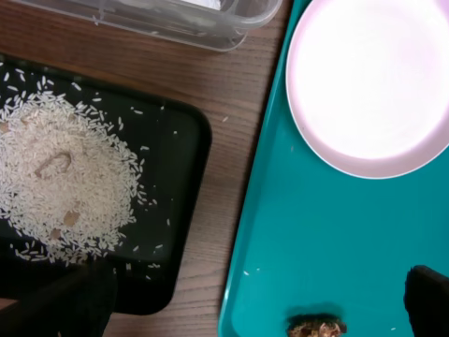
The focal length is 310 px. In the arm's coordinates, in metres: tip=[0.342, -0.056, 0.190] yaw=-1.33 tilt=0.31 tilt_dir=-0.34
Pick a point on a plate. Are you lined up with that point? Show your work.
Plate: pixel (384, 64)
Spot straight below the gripper: (224, 163)
Offset right in the picture ~ 0.150 m
Offset up in the picture ~ 0.093 m
Picture right, in the arm's axes = (cos(yaw), sin(yaw)) = (cos(-1.33), sin(-1.33)) = (0.238, -0.971)
Picture up, in the arm's axes = (-sin(yaw), cos(yaw)) = (0.971, 0.238)
Move = offset right * picture right + offset up * picture up = 0.150 * (0.238, -0.971) + 0.093 * (0.971, 0.238) = (0.126, -0.124) m
Goal = tip + move = (0.342, -0.056) + (0.126, -0.124) = (0.468, -0.180) m
Distance to move = sqrt(0.126**2 + (-0.124)**2) = 0.177 m
Lined up (within 0.02 m)? 0.177 >= 0.02, so no
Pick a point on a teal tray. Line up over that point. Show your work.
Teal tray: pixel (339, 230)
Spot straight below the gripper: (224, 163)
Offset right in the picture ~ 0.119 m
Offset up in the picture ~ -0.074 m
Picture right, in the arm's axes = (cos(yaw), sin(yaw)) = (cos(-1.33), sin(-1.33)) = (0.238, -0.971)
Picture up, in the arm's axes = (-sin(yaw), cos(yaw)) = (0.971, 0.238)
Move = offset right * picture right + offset up * picture up = 0.119 * (0.238, -0.971) + (-0.074) * (0.971, 0.238) = (-0.044, -0.133) m
Goal = tip + move = (0.342, -0.056) + (-0.044, -0.133) = (0.298, -0.189) m
Distance to move = sqrt((-0.044)**2 + (-0.133)**2) = 0.140 m
Already lined up (within 0.02 m)? 0.140 >= 0.02, so no
